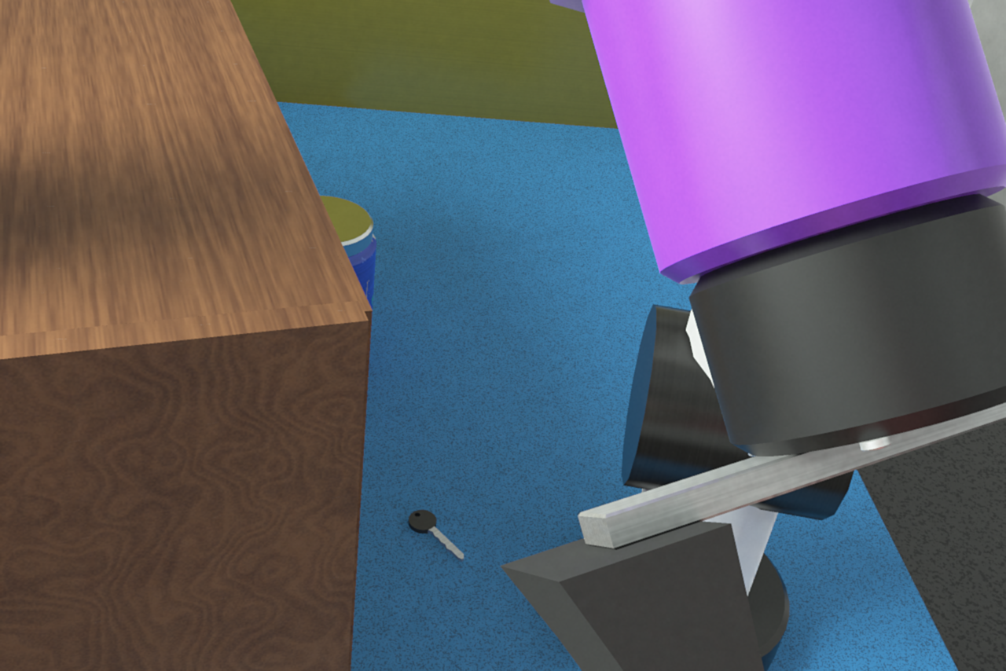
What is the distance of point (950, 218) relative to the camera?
0.18m

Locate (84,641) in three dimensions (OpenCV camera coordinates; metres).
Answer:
(-0.182, 0.133, 0.470)

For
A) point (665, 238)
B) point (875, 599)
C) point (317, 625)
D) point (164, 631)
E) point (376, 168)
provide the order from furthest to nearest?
point (376, 168)
point (875, 599)
point (317, 625)
point (164, 631)
point (665, 238)

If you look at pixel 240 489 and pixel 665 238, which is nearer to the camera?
pixel 665 238

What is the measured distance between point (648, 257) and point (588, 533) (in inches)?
36.22

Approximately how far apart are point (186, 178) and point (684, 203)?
363 mm

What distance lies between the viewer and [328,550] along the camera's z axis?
490 millimetres

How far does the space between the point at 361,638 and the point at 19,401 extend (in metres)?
0.33

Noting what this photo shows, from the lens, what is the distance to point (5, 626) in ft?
1.47

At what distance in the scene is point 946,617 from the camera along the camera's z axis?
184.4 cm

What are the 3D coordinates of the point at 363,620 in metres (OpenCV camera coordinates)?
(-0.087, 0.178, 0.675)

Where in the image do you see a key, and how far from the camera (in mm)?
[429, 526], 742 mm

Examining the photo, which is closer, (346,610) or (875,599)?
(346,610)

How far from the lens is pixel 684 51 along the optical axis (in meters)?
0.18

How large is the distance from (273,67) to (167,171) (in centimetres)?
80.4

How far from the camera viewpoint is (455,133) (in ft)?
4.18

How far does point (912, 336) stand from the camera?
0.567 feet

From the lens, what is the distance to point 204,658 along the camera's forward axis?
50.3 cm
